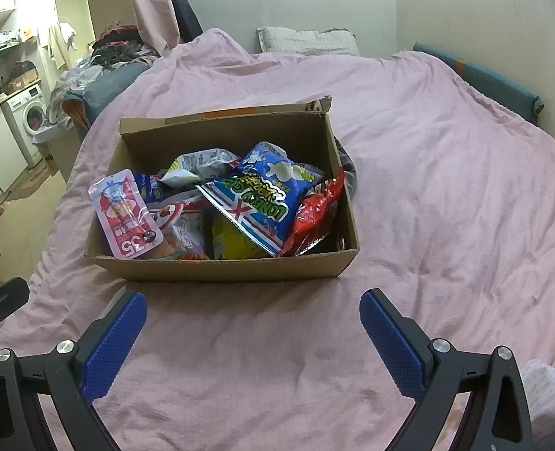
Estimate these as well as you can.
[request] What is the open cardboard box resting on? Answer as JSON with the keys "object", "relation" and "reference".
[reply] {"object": "cardboard box", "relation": "on", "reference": "bed with a pink cover"}
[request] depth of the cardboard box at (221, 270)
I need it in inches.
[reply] 9.6 inches.
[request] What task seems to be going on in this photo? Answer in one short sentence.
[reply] A gripper seems to be picking packets out of a container or packing them into it.
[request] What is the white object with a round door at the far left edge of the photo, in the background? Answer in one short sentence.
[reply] It is a front-loading washing machine.
